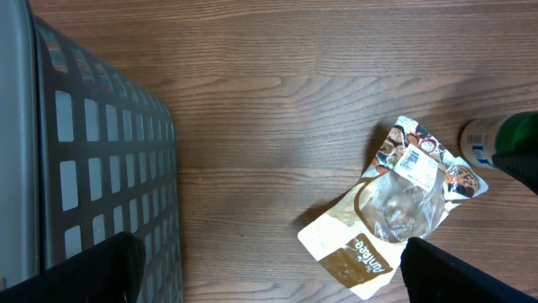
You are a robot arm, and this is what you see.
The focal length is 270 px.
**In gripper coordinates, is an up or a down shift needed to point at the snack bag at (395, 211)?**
Down

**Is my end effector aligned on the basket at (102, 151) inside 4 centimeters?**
No

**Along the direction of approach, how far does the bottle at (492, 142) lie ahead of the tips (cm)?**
20.6 centimeters

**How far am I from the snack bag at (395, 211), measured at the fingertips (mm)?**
287 millimeters

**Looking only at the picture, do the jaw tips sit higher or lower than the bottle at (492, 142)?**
Lower

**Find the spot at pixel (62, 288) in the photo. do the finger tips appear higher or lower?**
Higher

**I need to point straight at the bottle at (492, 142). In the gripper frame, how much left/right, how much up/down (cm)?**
24.8 centimeters to the right, then 5.0 centimeters down

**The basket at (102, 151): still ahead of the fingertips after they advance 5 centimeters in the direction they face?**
Yes

